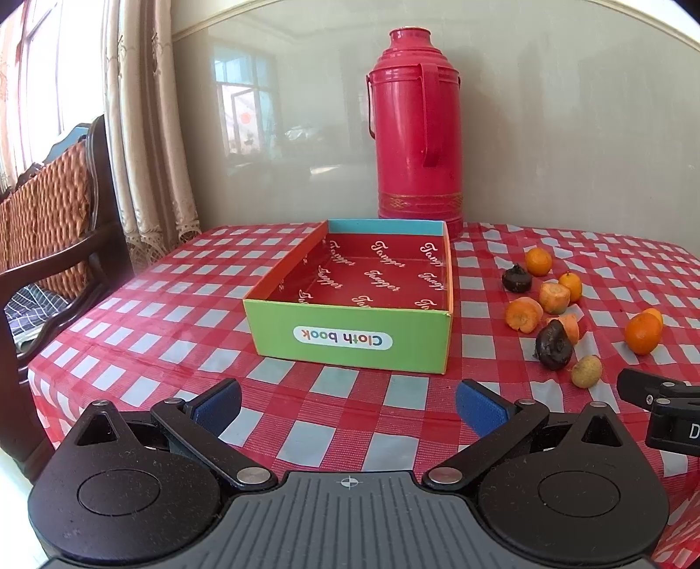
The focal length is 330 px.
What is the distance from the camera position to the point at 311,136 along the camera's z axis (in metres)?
0.629

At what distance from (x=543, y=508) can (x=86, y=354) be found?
1.447 ft

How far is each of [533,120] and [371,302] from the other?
0.512 metres

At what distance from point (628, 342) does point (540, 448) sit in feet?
0.868

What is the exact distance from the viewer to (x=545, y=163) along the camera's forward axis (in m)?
0.531

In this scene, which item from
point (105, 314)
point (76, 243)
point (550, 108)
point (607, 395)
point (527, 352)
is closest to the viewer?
point (607, 395)

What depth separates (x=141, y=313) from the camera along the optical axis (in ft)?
1.255

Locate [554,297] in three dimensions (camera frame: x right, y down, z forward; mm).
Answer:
(221, -6, 305)

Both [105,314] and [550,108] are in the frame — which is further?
[550,108]

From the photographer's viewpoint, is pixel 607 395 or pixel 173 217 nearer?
pixel 607 395

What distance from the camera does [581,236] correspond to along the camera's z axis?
52.1 cm

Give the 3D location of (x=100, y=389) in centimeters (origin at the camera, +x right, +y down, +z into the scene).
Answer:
(-25.2, 8.7, 25.1)

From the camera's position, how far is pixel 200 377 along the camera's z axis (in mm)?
267

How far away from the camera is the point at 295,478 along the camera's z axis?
0.060 m

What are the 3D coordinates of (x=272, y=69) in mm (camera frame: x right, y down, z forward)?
(-169, -511, 570)

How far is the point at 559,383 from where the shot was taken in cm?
22.2

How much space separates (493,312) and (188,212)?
71.7 cm

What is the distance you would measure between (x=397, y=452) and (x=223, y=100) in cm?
79.0

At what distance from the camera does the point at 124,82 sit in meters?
0.487

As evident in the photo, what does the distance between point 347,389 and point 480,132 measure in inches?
22.06

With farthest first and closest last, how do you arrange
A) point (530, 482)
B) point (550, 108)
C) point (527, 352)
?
point (550, 108) → point (527, 352) → point (530, 482)

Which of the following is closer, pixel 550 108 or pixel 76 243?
pixel 550 108

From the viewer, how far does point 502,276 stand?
0.367 m
